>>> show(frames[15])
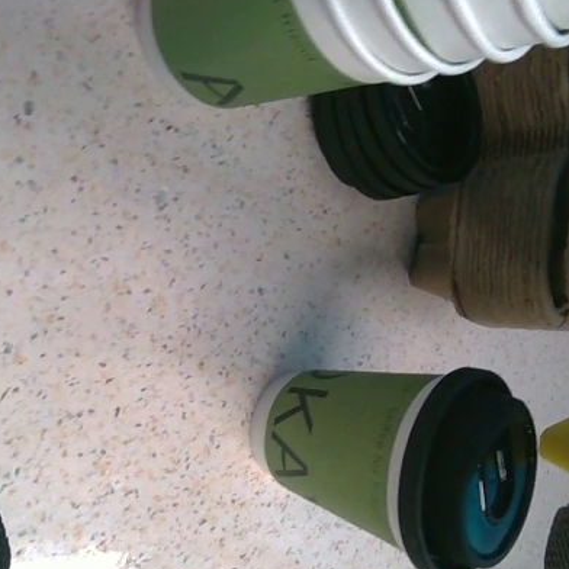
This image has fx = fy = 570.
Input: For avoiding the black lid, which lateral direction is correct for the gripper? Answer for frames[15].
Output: Left.
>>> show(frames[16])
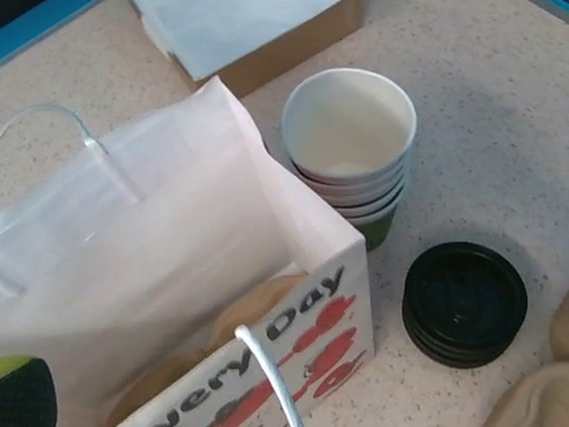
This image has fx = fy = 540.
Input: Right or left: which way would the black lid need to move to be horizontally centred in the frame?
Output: Left.
